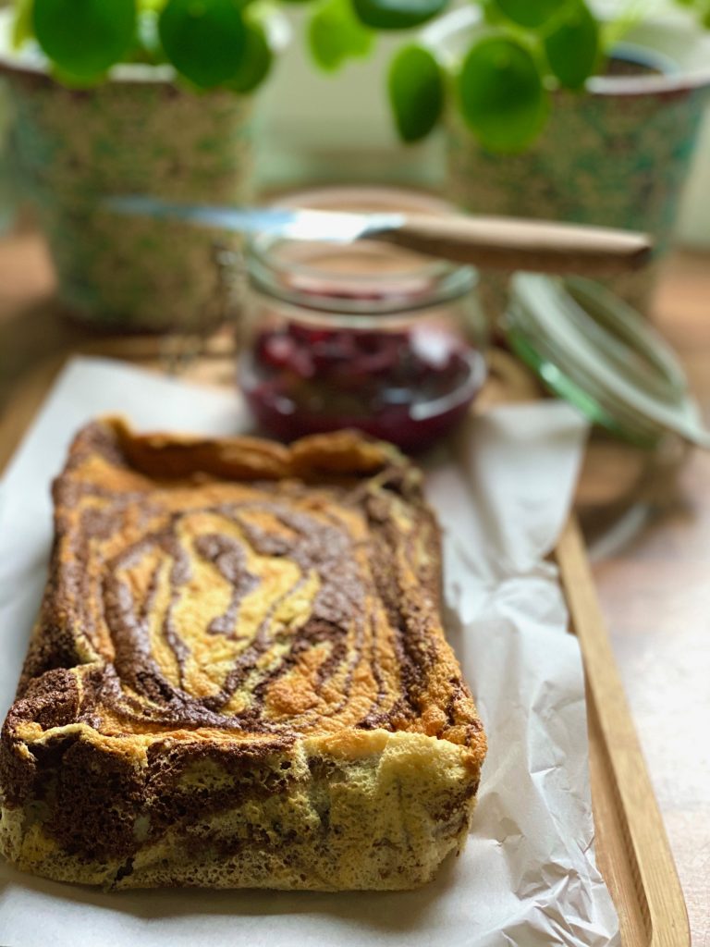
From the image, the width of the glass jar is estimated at eleven centimetres.
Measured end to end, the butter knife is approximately twenty-three centimetres.
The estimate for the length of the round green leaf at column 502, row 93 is five centimetres.
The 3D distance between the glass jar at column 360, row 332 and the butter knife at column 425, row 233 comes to six centimetres.
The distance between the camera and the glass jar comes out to seventy-three centimetres.
